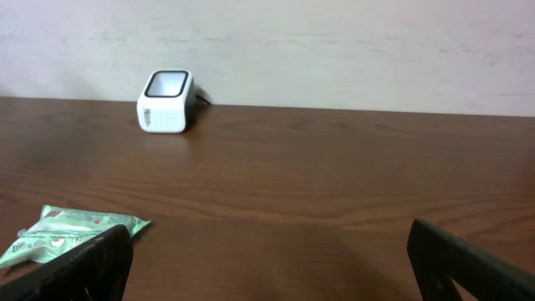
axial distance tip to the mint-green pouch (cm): 14.3
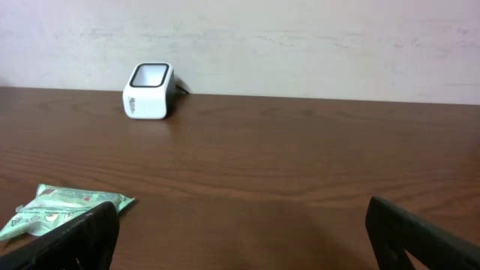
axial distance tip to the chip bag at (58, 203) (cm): 14.3
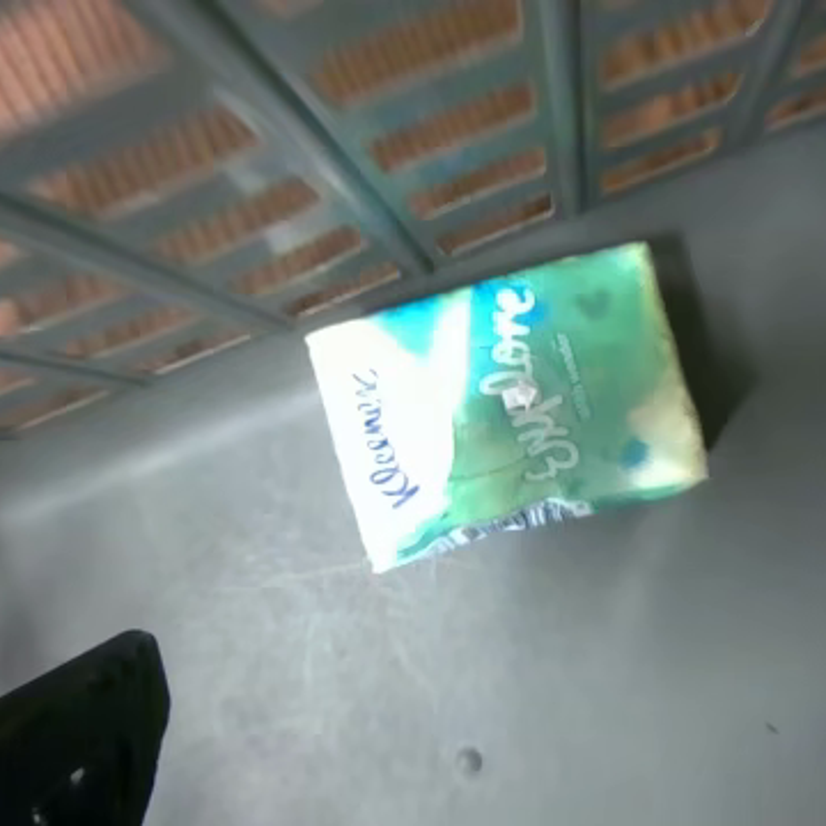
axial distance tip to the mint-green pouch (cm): 6.4
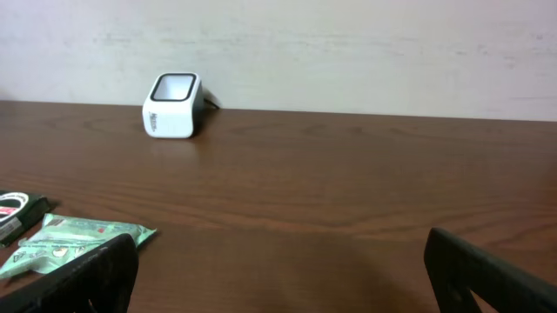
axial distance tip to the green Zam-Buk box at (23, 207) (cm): 18.8
